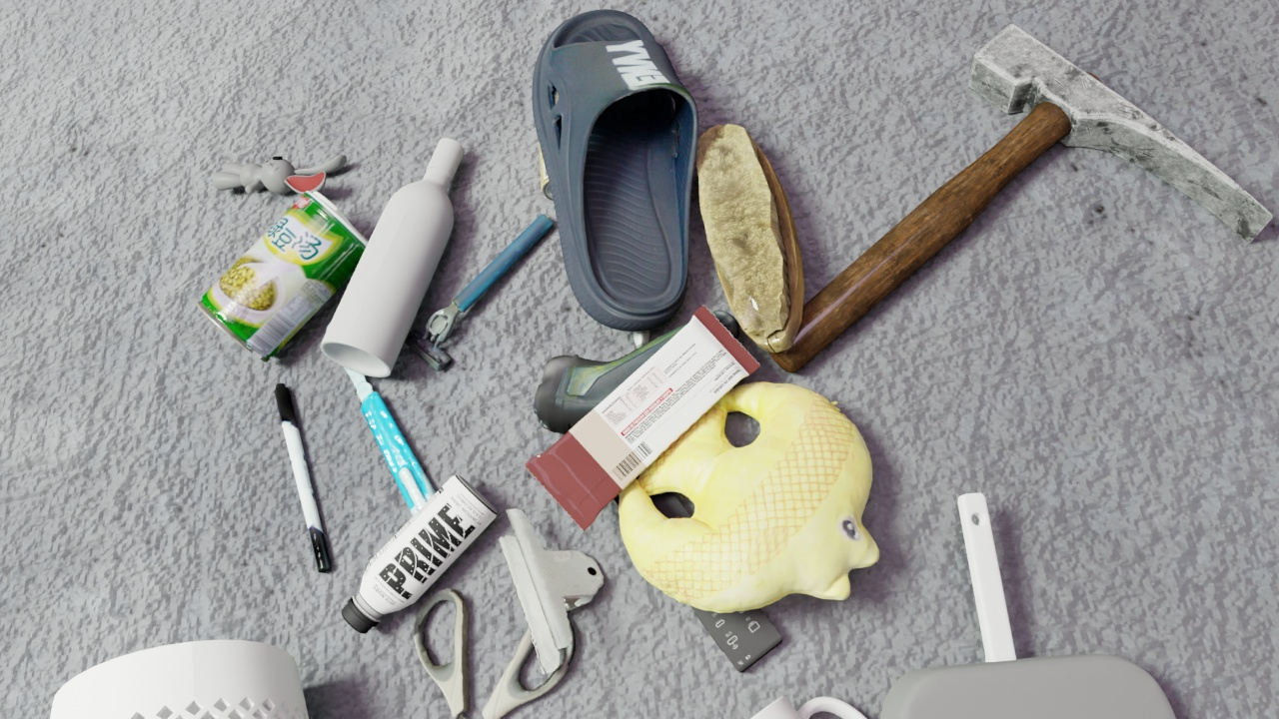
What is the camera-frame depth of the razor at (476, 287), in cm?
68.6
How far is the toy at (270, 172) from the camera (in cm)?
75.3
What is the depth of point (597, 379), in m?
0.597
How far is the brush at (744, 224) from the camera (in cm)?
63.7
